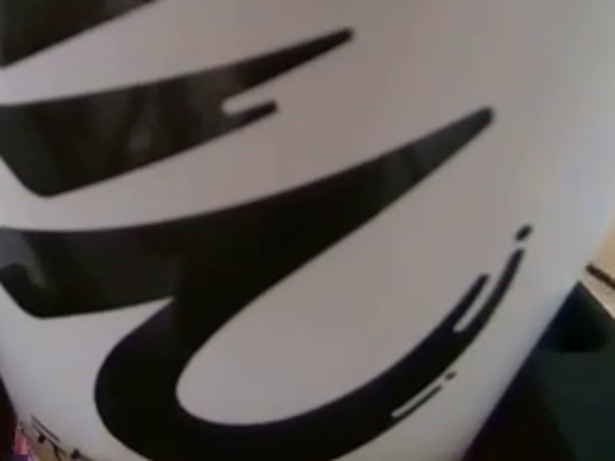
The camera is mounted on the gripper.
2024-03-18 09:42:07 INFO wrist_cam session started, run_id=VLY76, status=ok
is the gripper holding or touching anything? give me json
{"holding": null, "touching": null, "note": "no gripper fingers are clearly visible, so can't tell"}
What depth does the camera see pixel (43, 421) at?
Roughly 0.076 m.
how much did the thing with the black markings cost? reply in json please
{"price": null, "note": "can't tell the price from the photo"}
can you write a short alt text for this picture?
a close-up of a pale, curved surface with bold black brush-like strokes on it.
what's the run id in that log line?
it's VLY76
